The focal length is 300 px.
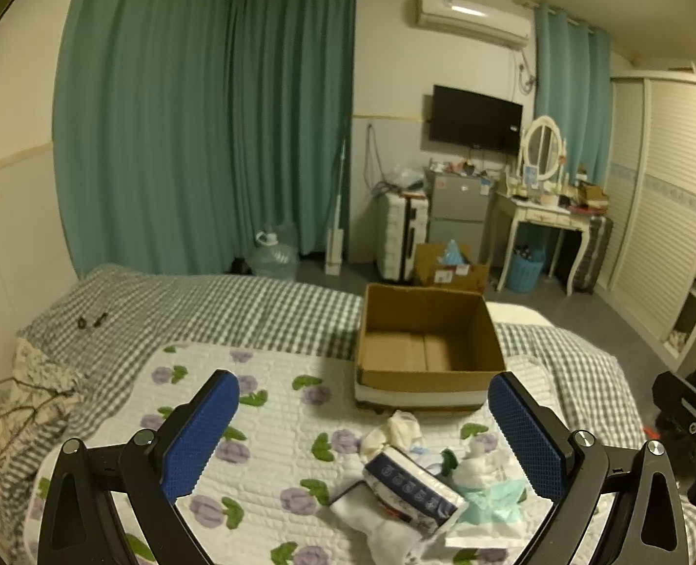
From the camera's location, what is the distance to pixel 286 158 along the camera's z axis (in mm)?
2133

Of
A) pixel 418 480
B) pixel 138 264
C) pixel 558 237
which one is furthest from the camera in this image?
pixel 558 237

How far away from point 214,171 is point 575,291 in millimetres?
3000

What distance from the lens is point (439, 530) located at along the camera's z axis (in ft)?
0.743

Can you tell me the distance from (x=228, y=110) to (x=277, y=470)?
2308 mm

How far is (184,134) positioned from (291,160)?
920mm

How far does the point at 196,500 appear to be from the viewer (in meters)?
0.282

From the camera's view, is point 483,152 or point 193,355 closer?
point 193,355

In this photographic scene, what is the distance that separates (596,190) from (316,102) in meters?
2.285

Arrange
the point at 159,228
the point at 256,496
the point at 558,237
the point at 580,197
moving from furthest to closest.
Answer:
1. the point at 558,237
2. the point at 580,197
3. the point at 159,228
4. the point at 256,496

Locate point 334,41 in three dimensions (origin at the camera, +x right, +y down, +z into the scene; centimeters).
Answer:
(-12.4, -177.7, 169.7)

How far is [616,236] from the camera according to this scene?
5.859ft

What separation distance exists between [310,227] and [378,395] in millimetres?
2079

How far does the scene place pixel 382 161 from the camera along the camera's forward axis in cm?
209.1

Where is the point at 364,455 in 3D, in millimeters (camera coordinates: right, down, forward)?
(21, 244, 376)

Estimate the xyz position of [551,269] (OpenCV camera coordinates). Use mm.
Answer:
(1825, -126, 2274)

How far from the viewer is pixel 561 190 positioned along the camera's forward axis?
191.5 cm

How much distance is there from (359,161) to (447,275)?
1078 millimetres

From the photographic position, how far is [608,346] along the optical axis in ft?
4.735

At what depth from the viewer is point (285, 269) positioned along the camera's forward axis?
1.798 meters

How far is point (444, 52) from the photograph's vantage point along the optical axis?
5.431 ft

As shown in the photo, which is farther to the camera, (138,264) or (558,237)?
(558,237)

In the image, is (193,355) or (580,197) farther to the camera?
(580,197)
